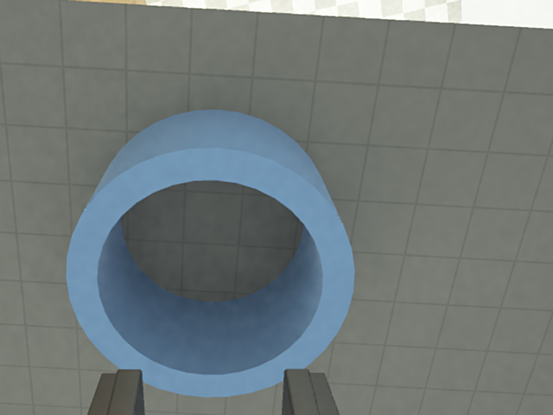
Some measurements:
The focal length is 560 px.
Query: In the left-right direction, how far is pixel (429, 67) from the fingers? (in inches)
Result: right: 3.1 inches
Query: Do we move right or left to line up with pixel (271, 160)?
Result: right
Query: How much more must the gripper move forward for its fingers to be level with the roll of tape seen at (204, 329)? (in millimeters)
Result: 85 millimeters
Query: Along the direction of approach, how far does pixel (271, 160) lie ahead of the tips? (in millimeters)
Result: 56 millimeters
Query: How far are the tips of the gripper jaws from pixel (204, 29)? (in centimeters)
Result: 13.1 centimeters
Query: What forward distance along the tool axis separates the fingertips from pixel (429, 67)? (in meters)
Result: 0.103 meters
